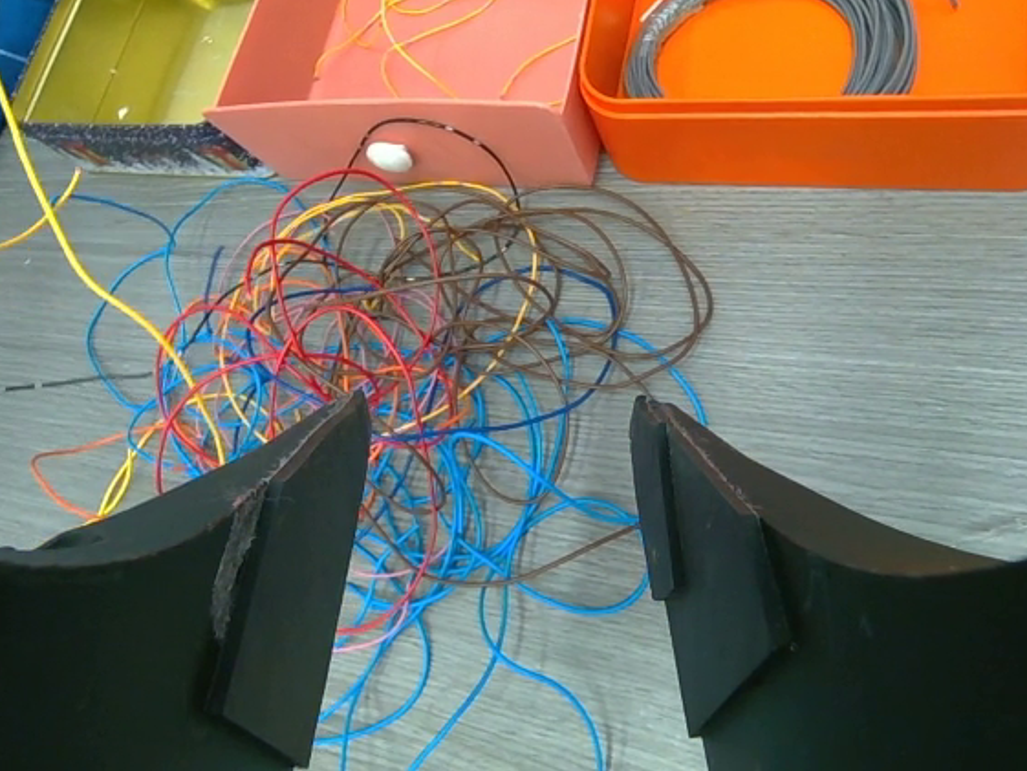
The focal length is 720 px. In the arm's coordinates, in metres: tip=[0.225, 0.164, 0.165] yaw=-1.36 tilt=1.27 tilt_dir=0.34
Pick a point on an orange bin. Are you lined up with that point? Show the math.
Orange bin: pixel (996, 114)
Where the gripper would land if lowered straight down: (647, 511)
Offset right in the picture ≈ 0.132 m
Offset up in the picture ≈ 0.115 m
Picture right, in the arm's axes = (cos(yaw), sin(yaw)) = (cos(-1.36), sin(-1.36)) = (0.209, -0.978)
Picture up, in the arm's axes = (-sin(yaw), cos(yaw)) = (0.978, 0.209)
Move = offset right * picture right + offset up * picture up = 0.132 * (0.209, -0.978) + 0.115 * (0.978, 0.209) = (0.140, -0.105) m
Goal = tip + move = (0.225, 0.164) + (0.140, -0.105) = (0.365, 0.059) m
Length of the move = sqrt(0.140^2 + (-0.105)^2) = 0.175 m
Lined up (within 0.02 m)? 0.175 >= 0.02, so no
